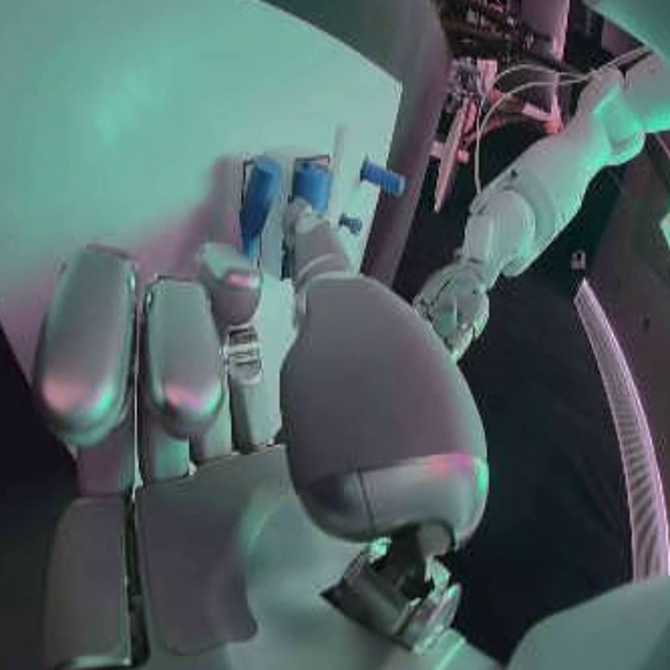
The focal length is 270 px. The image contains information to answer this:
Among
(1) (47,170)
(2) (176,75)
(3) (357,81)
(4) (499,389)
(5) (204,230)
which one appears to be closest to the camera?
(1) (47,170)

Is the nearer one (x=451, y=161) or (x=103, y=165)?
(x=103, y=165)

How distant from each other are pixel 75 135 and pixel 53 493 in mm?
151

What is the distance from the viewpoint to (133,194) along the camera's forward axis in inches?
3.16

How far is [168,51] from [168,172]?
4.1 centimetres

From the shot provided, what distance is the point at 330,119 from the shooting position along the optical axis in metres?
0.179

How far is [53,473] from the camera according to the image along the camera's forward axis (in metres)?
0.085

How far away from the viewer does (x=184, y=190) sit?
101mm

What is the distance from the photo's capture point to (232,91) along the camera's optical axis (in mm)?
99

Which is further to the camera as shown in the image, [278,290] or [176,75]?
[278,290]

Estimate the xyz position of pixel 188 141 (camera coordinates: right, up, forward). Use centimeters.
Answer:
(-6.1, 6.7, 9.2)

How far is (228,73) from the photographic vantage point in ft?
0.303

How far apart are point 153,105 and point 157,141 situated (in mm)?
12

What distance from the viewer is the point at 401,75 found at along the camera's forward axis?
0.891ft

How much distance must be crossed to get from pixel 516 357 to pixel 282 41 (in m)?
1.773

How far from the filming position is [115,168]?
6.9 cm

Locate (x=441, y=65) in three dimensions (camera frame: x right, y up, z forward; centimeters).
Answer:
(25.0, 43.2, 43.9)

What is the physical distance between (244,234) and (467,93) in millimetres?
1709

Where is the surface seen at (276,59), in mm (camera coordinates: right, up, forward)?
(-26, 118, 112)

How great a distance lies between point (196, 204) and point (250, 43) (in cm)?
7.1

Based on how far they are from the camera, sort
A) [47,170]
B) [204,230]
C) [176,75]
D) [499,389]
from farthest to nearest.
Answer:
[499,389] → [204,230] → [176,75] → [47,170]

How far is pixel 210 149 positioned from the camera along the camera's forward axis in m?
0.104

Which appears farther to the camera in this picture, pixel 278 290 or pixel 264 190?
pixel 278 290
